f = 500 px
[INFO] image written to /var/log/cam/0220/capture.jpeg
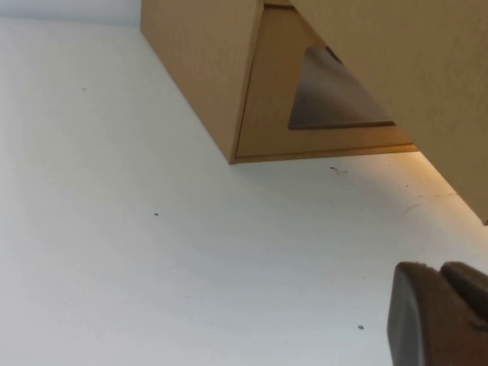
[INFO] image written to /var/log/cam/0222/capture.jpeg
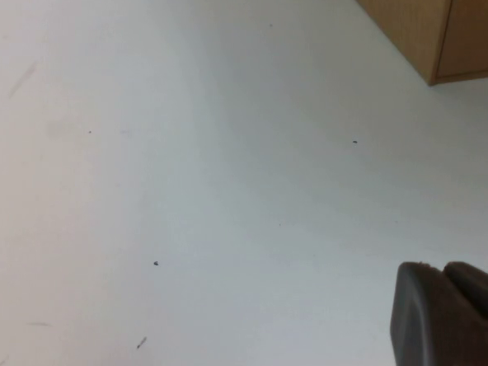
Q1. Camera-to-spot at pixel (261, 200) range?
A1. The spot at pixel (261, 200) sits about 0.272 m away.

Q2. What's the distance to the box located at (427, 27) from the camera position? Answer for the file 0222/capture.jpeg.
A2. The depth is 0.337 m.

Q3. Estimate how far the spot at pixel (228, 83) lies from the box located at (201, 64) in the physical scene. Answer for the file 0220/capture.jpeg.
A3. Straight line: 0.055 m.

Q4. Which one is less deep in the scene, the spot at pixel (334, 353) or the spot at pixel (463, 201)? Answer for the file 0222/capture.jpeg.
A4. The spot at pixel (334, 353) is nearer.

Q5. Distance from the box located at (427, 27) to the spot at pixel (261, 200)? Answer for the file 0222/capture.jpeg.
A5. It comes to 0.172 m.

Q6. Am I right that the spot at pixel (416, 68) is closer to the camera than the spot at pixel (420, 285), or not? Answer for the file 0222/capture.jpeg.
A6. nope

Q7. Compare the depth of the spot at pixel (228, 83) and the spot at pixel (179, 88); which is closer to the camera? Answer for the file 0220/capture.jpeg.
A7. The spot at pixel (228, 83) is closest.

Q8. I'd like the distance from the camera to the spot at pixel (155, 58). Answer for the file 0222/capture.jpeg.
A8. Somewhere near 0.407 m.

